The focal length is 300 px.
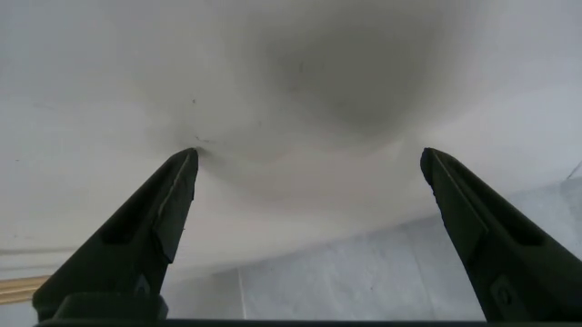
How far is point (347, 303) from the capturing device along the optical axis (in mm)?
715

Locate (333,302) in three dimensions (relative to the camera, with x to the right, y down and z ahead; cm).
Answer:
(10.9, 34.9, 73.9)

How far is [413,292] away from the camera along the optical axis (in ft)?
2.047

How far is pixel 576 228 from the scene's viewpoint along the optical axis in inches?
18.82

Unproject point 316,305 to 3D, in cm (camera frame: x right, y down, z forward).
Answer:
(7.0, 36.5, 75.7)

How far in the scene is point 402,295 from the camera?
636mm

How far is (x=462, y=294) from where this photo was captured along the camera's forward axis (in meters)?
0.568

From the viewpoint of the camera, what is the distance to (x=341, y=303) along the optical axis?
725 millimetres

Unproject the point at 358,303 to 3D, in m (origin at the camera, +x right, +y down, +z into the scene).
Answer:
(0.163, 0.332, 0.697)

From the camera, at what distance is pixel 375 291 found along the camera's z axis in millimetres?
674

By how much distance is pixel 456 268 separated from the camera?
57.5 cm

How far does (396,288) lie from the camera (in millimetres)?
645
